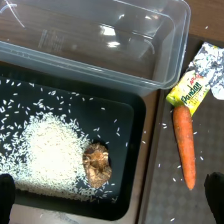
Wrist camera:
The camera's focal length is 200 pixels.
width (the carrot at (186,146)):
2.4 cm
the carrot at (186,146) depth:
32.0 cm
